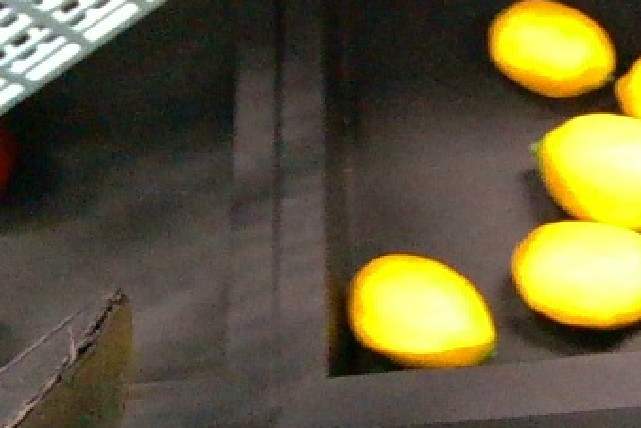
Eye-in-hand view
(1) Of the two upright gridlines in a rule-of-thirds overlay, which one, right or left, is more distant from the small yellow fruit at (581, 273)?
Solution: Left
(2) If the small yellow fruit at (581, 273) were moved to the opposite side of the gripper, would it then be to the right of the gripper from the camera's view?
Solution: No
